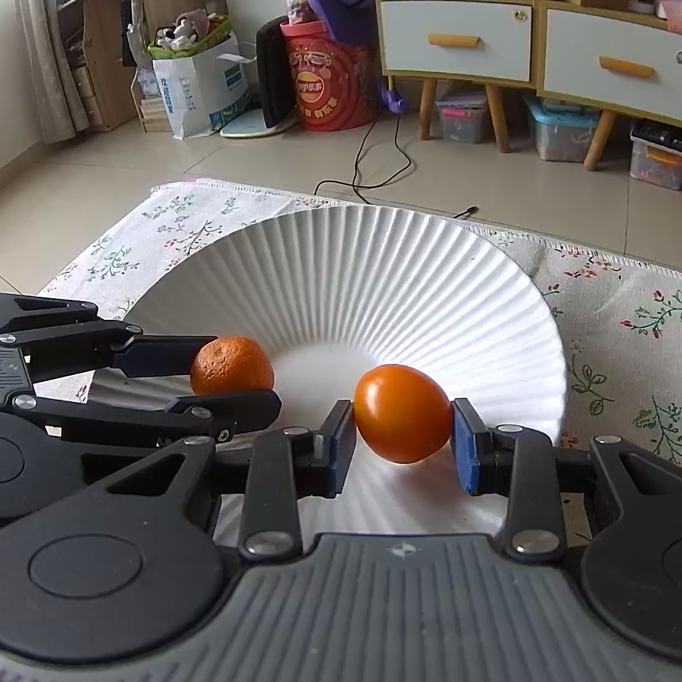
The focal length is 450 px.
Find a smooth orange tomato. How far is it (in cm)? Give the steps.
Pixel: (403, 415)
Endpoints: (379, 366), (425, 457)
Apparent size = sqrt((425 - 379)^2 + (457 - 366)^2) = 102 px
Physical size ≈ 3.3 cm
Distance = focal length * physical size / apparent size = 450 * 3.3 / 102 = 14.6 cm
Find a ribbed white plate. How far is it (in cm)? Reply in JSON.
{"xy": [339, 292], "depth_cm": 23.6}
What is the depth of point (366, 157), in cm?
110.5
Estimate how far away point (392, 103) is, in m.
1.086
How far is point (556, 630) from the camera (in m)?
0.037
